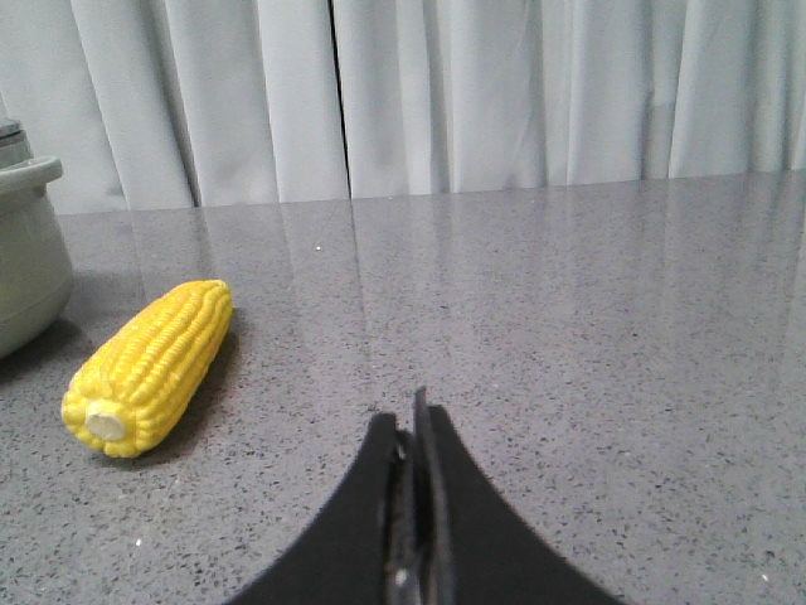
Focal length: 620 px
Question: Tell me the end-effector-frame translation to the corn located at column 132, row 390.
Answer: 0.123 m left, 0.069 m down, 0.145 m forward.

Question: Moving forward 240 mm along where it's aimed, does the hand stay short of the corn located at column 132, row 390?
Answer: Nope.

